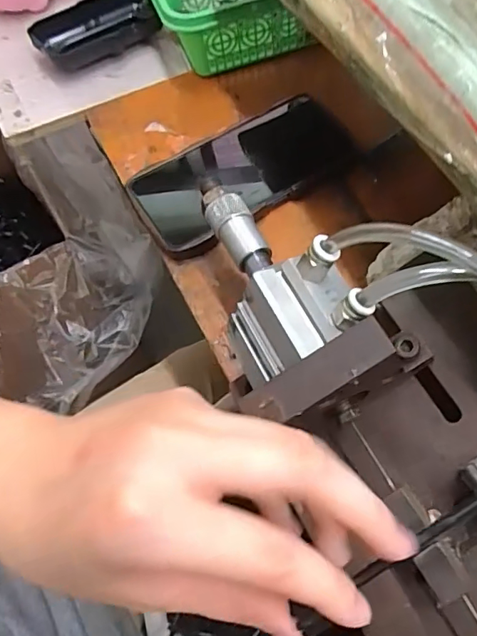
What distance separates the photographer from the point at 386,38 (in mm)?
237

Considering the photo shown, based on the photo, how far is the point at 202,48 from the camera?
41.5 centimetres

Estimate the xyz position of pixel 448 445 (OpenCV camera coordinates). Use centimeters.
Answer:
(10.8, 6.6, 24.5)

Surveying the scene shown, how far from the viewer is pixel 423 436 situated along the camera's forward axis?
25.1cm

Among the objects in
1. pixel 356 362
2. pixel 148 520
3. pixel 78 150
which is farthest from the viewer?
pixel 78 150

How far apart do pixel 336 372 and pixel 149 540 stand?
10.2 cm

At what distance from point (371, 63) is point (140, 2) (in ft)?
1.038

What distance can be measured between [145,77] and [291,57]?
5.07 inches

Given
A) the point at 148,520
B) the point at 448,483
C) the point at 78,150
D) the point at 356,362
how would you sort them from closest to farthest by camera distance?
the point at 148,520 < the point at 356,362 < the point at 448,483 < the point at 78,150

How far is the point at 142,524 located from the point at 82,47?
448mm

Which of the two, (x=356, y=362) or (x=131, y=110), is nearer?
(x=356, y=362)

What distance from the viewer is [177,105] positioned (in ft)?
1.410

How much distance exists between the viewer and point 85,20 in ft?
1.540

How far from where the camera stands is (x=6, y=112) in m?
0.447

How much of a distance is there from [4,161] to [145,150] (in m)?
0.587

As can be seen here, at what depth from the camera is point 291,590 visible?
146 millimetres

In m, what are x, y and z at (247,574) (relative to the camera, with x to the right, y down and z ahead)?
(0.003, 0.073, 0.142)

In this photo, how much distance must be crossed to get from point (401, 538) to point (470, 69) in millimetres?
195

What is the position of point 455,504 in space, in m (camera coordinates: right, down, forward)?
(0.108, 0.093, 0.236)

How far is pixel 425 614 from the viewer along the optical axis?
0.751ft

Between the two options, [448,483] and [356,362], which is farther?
[448,483]

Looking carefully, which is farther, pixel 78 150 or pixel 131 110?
pixel 78 150

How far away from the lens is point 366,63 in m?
0.245
